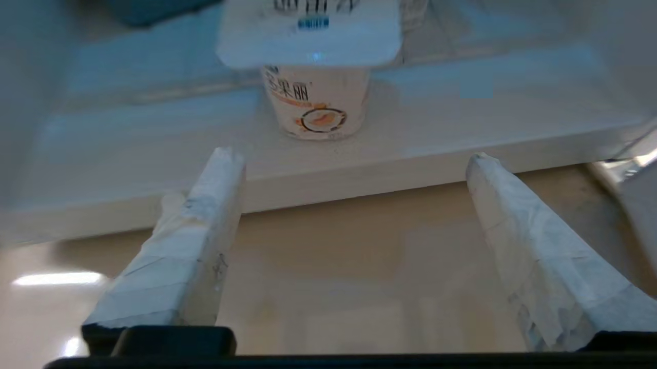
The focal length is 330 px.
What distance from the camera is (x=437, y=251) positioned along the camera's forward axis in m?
0.191

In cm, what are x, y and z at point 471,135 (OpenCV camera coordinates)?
(7.3, -2.5, 16.8)

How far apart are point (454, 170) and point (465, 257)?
0.051 m

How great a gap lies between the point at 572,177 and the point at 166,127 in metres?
0.243

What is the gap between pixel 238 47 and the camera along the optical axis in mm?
117

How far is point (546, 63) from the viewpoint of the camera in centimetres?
18.2

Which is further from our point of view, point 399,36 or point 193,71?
point 193,71

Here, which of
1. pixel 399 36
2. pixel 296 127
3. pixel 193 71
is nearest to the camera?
pixel 399 36

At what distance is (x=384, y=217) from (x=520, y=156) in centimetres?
8.1

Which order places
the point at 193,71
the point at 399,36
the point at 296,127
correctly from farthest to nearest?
the point at 193,71
the point at 296,127
the point at 399,36

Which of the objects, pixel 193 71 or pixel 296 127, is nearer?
pixel 296 127

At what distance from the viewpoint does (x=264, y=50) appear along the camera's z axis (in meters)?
0.117

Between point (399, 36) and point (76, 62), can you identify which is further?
point (76, 62)

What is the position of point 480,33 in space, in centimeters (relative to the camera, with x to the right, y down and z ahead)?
(9.0, -8.9, 19.4)

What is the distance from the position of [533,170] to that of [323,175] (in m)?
0.123

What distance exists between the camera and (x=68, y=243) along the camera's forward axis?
0.683ft

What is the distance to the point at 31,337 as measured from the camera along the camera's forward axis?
7.21 inches

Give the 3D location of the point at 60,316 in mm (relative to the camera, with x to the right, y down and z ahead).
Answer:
(-150, 74, 187)

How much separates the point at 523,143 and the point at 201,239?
0.520ft

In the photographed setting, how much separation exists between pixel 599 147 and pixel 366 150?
0.128 metres

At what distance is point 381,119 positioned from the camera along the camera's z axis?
174mm

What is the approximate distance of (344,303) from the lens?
0.594 feet

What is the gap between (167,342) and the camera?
59 mm
